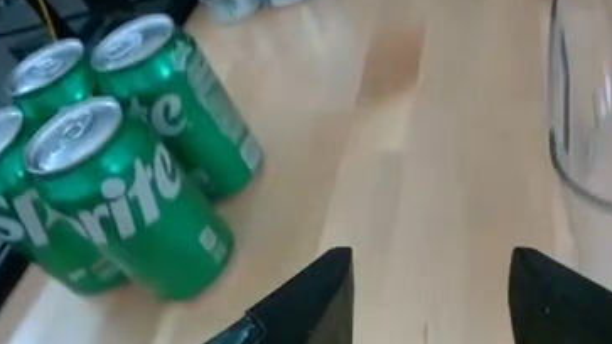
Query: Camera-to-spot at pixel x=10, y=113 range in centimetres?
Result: Roughly 33.5 cm
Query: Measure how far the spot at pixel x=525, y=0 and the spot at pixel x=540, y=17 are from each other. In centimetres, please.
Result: Roughly 3.0 cm
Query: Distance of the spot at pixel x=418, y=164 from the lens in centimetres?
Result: Roughly 35.1 cm
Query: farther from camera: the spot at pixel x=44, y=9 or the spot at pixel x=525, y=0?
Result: The spot at pixel x=44, y=9
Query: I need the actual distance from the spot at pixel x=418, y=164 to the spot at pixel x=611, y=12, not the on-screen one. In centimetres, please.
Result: Roughly 19.1 cm
